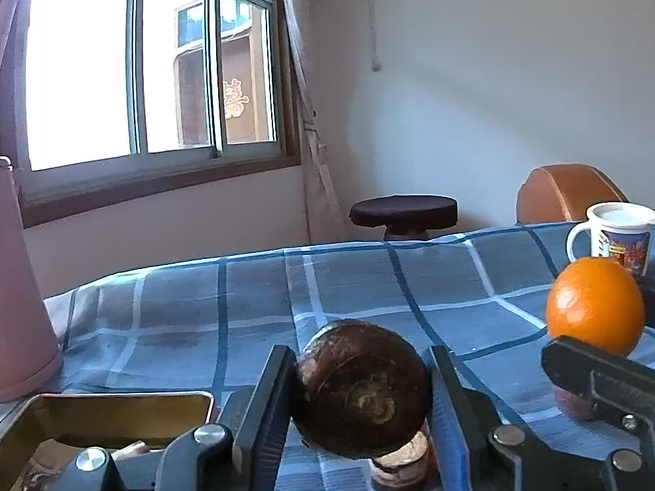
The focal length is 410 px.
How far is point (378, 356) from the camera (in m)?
0.101
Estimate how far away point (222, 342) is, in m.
0.383
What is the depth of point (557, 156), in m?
2.267
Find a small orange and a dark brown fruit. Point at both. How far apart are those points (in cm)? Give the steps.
Small orange: pixel (595, 304), depth ≈ 10.9 cm
Dark brown fruit: pixel (359, 385), depth ≈ 10.0 cm
Gap across the image ≈ 7.5 cm
Depth gap = 10.9 - 10.0 = 0.9 cm
Distance = sqrt(gap across the image^2 + depth gap^2) = sqrt(7.5^2 + 0.9^2) = 7.6 cm
